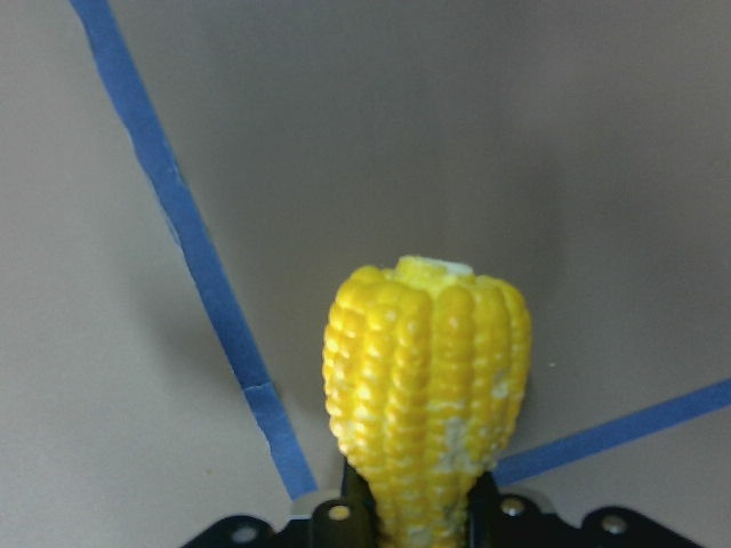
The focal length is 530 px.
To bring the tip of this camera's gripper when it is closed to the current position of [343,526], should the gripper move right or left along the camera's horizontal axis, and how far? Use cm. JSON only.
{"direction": "left", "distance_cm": 1.8}

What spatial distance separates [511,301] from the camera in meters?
0.129

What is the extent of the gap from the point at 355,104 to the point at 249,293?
6.7 centimetres

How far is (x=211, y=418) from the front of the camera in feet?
0.576

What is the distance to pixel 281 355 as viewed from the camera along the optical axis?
0.567 feet

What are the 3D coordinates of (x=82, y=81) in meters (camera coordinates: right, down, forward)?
(-0.082, -0.056, 0.152)

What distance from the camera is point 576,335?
0.177m

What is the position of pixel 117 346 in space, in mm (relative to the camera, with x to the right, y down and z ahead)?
(-80, 22, 169)

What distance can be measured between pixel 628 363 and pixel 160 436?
15.9cm

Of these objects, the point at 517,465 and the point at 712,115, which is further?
the point at 517,465

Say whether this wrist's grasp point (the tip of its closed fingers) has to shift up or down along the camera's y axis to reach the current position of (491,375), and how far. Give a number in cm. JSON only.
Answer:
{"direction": "up", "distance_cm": 3.4}

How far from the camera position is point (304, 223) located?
16.4 cm

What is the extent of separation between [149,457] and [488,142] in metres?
0.151

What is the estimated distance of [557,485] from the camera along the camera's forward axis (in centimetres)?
18.8

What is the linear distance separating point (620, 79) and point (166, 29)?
135mm

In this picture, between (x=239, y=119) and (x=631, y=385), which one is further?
(x=631, y=385)

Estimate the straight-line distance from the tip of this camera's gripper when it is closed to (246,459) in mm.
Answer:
57

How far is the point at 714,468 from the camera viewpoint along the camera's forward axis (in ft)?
0.624

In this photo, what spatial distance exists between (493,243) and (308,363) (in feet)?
0.234

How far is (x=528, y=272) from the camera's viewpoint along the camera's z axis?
17.1 centimetres

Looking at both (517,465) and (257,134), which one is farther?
(517,465)

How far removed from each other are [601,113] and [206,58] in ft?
0.391

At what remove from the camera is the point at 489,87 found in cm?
15.9

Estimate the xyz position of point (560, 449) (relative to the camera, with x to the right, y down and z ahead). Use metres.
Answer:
(0.067, 0.061, 0.185)

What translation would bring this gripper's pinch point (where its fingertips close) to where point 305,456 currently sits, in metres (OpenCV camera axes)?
(-0.034, 0.004, 0.020)
